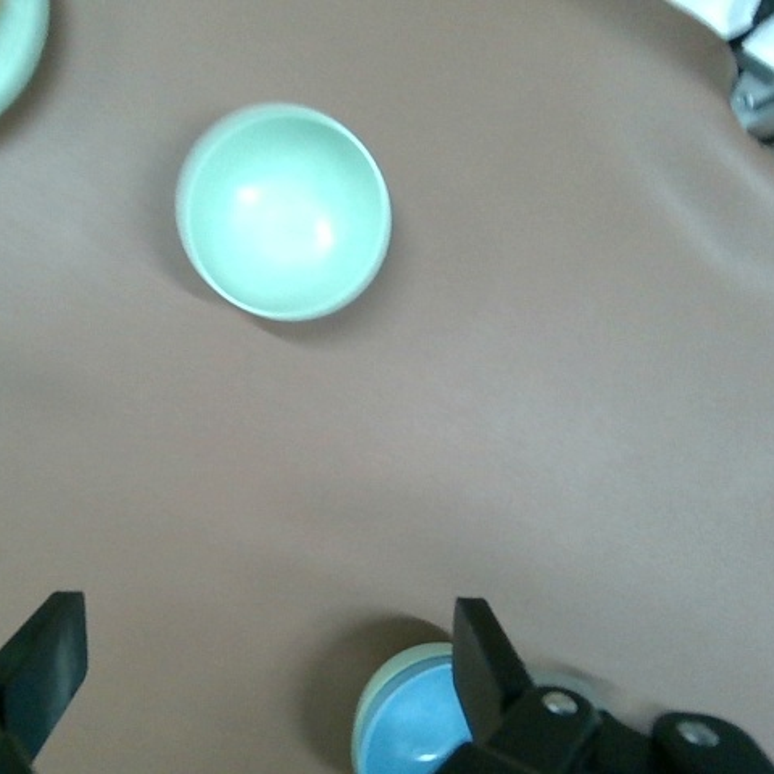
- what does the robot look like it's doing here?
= It seems to be picking up or stacking small bowls on a table.
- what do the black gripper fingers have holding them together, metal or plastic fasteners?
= The fasteners look like silver metal screws.
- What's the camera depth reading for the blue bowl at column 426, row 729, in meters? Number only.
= 0.480
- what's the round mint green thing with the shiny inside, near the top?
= It's a small empty bowl.
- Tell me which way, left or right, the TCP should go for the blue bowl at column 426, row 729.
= right
